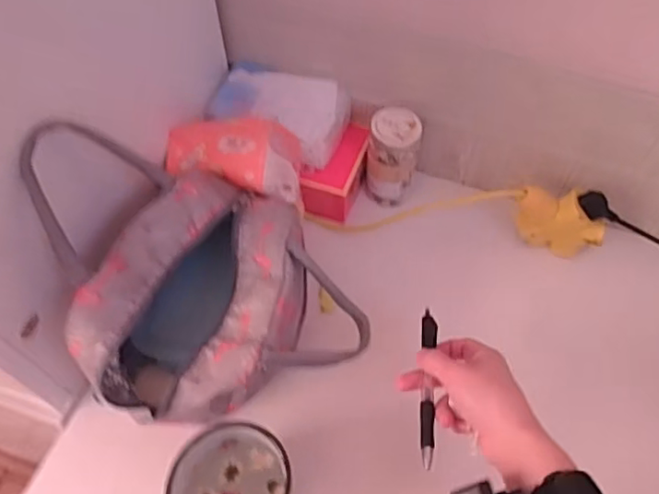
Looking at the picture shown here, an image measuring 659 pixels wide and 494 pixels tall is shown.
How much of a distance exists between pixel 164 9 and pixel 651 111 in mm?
507

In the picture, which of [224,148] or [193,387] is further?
[224,148]

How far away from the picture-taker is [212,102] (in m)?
0.687

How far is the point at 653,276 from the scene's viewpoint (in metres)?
0.675

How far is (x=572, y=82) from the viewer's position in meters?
0.586

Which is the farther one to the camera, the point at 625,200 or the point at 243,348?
the point at 625,200

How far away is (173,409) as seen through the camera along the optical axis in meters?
0.497

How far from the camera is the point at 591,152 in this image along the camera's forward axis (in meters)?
0.619

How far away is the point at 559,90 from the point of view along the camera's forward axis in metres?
0.598

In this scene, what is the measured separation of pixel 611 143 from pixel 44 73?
1.840 feet

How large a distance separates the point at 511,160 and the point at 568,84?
121 mm

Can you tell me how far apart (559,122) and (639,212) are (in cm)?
15.9

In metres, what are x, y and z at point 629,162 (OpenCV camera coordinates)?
(0.327, -0.092, 0.609)

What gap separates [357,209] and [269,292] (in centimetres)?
24.7

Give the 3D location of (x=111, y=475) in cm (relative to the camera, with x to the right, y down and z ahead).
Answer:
(-19.5, 20.5, 57.8)

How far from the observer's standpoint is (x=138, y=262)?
52.0 cm

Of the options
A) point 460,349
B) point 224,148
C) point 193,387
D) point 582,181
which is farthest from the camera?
point 582,181

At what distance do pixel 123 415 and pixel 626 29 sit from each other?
1.994 ft

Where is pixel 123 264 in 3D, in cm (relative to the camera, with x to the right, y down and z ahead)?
(-16.8, 1.2, 50.9)

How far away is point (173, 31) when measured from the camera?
24.90 inches

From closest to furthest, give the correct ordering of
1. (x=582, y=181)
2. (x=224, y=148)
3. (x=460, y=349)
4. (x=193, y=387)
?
(x=193, y=387) < (x=460, y=349) < (x=224, y=148) < (x=582, y=181)

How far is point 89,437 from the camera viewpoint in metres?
0.588

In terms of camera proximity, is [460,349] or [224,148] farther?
[224,148]
